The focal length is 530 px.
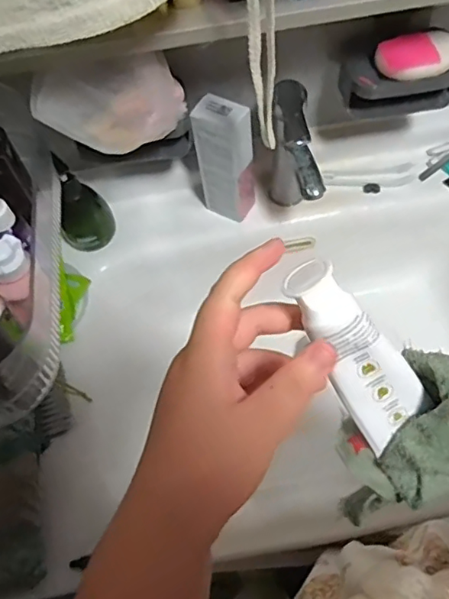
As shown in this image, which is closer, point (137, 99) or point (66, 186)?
point (137, 99)

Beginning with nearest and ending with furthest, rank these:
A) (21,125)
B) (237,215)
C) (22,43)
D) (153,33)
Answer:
(22,43) → (153,33) → (21,125) → (237,215)

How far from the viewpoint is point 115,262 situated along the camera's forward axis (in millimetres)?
749

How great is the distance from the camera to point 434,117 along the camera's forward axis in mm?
740

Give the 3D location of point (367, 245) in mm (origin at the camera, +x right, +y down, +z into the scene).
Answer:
(201, -76, 733)

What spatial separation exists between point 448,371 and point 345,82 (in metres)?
0.452

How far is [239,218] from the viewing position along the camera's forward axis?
724 millimetres

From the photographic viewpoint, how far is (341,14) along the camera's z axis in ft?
1.520

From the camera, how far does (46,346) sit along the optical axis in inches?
17.86

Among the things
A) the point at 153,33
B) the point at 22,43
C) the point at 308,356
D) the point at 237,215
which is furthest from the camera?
the point at 237,215

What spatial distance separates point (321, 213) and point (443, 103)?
0.207 meters

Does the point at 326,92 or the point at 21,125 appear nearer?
the point at 21,125

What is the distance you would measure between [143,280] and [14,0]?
1.440ft

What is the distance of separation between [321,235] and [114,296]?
300 millimetres

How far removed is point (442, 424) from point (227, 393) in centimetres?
11.9

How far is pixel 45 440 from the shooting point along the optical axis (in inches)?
23.30

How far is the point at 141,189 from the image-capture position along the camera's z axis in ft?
2.414

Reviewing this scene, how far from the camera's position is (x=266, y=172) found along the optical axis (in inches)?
28.97

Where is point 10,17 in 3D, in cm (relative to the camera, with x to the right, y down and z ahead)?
(-15.3, -20.2, 38.0)

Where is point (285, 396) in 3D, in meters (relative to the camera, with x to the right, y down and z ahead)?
(0.027, 0.042, 0.233)

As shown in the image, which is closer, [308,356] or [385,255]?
[308,356]

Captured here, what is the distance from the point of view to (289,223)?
0.731m

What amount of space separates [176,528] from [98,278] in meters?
0.529
